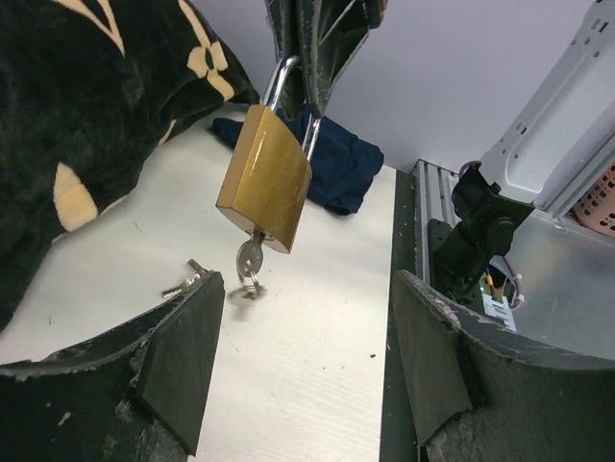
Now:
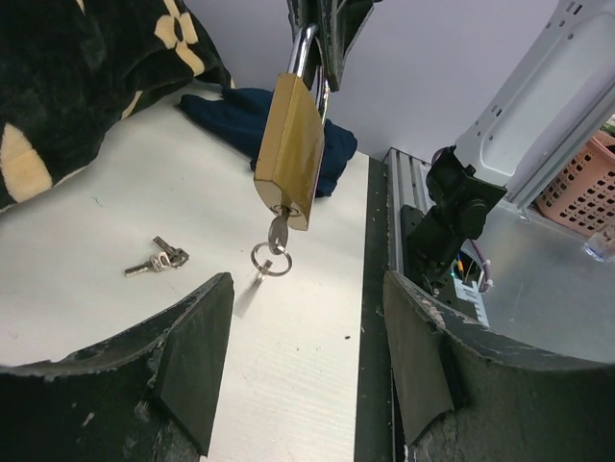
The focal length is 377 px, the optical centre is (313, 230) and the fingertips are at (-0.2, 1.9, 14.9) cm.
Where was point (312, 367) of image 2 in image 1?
[338, 385]
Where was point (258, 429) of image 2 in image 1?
[284, 446]
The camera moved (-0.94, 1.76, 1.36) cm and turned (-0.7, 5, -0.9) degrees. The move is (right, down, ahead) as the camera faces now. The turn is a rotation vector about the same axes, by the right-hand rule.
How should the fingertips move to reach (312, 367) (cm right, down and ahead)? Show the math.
In image 1: (338, 385)
Lens distortion: small, but there's too little parallax to triangulate reliably
Depth ≈ 34.5 cm
Right of the camera = (x - centre x) × depth / focal length = (312 - 313) × 34.5 / 377 = -0.1 cm
Down from the camera = (y - centre y) × depth / focal length = (367 - 230) × 34.5 / 377 = 12.5 cm
From the fingertips = (right, down, depth) - fingertips = (-0.1, 12.5, 34.5) - (-0.2, 1.9, 14.9) = (0.1, 10.6, 19.6) cm
Would the fingertips close on that exact spot? no
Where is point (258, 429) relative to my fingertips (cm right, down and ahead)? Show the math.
In image 1: (284, 446)
Lens distortion: small, but there's too little parallax to triangulate reliably
Depth ≈ 28.7 cm
Right of the camera ≈ -4.3 cm
Down from the camera ≈ 15.3 cm
From the fingertips = (right, down, depth) - fingertips = (-4.3, 15.3, 28.7) - (-0.2, 1.9, 14.9) = (-4.1, 13.4, 13.8) cm
Would the fingertips close on that exact spot? no
